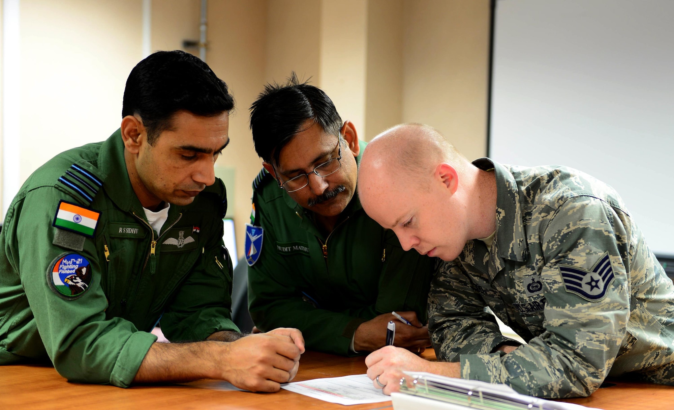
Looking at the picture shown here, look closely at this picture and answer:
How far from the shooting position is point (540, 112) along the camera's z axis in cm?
425

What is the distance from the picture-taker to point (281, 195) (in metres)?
2.29

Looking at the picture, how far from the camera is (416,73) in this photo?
4.76 meters

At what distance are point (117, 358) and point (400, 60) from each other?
3861mm

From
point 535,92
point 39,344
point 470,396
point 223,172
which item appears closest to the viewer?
point 470,396

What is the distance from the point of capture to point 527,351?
1.42 meters

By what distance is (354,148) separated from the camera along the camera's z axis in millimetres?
2223

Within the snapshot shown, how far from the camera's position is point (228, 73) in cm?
511

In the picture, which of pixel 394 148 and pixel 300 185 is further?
pixel 300 185

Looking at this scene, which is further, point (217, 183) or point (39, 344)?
point (217, 183)

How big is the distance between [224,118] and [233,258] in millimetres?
3272

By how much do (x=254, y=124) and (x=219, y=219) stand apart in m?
0.36

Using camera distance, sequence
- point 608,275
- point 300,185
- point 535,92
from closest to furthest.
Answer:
point 608,275
point 300,185
point 535,92

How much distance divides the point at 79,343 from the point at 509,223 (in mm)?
1138

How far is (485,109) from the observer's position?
4441 millimetres

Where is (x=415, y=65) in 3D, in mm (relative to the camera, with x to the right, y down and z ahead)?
(631, -1123, 4766)

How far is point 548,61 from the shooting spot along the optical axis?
13.8ft

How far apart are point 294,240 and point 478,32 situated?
2927 millimetres

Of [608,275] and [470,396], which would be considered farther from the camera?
[608,275]

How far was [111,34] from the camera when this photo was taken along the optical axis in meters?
4.42

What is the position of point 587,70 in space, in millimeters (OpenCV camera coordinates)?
(1726, -926, 4059)

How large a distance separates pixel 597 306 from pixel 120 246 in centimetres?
128

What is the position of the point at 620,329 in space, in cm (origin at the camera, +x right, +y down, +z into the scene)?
(66, 29, 137)
